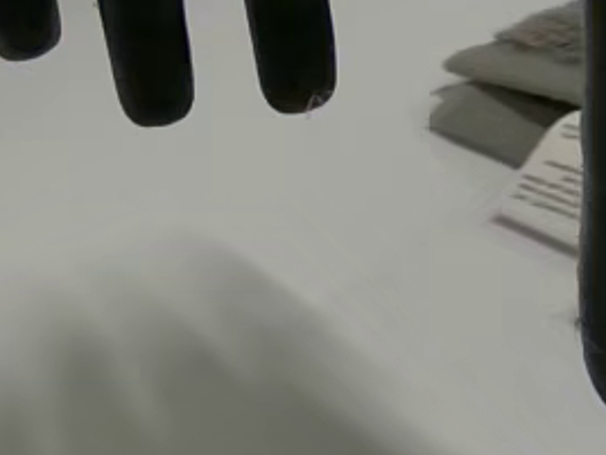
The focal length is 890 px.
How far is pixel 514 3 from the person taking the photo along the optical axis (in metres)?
0.42

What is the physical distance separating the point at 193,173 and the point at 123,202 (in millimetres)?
32

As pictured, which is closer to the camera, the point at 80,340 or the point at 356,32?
the point at 80,340

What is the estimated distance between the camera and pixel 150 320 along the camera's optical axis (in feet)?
1.05

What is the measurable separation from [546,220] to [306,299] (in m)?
0.09

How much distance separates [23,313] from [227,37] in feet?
0.65

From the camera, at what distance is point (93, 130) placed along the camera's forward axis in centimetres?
43.1

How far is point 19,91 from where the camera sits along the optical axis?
1.585 ft

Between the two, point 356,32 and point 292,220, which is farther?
point 356,32

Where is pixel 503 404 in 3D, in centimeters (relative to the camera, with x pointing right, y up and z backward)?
(5.8, -5.1, -25.6)

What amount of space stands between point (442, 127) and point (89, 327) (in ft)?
0.53

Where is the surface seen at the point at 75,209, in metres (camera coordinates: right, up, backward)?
(-0.098, 0.008, -0.384)

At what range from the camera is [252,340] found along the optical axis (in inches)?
11.74

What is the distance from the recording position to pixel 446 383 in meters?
0.27

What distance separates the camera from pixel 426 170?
0.35 meters

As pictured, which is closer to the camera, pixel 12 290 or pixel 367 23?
pixel 12 290

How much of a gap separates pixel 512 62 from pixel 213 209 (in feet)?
0.43

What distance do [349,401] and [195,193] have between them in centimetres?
13.6

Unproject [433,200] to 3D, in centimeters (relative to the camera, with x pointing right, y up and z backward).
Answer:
(4.8, 1.0, -33.4)

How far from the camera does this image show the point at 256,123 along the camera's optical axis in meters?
0.40

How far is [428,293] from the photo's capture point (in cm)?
29.7
